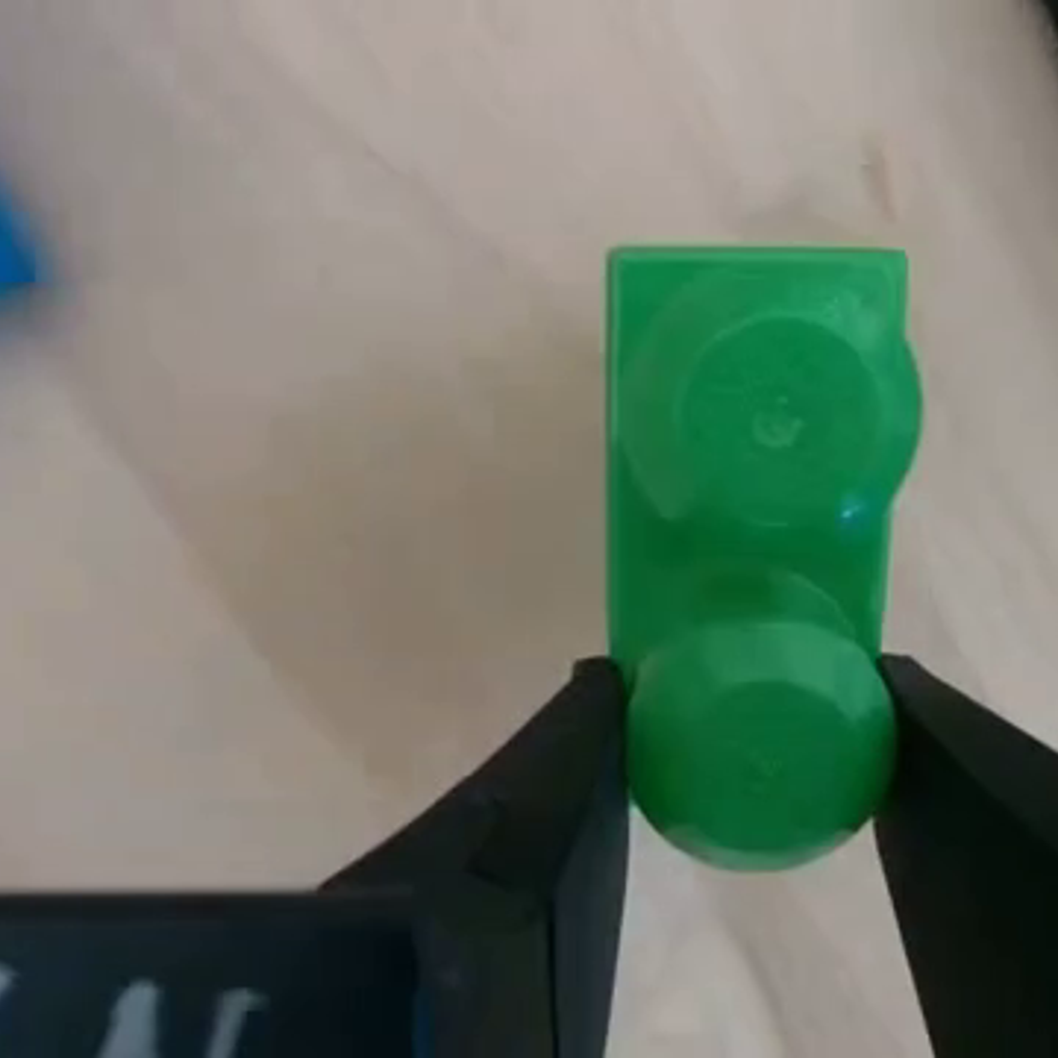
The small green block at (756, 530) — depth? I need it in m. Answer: Approximately 0.097 metres.
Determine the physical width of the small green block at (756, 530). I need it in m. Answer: Probably around 0.030 metres.
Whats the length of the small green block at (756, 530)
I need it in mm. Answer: 60 millimetres, roughly.
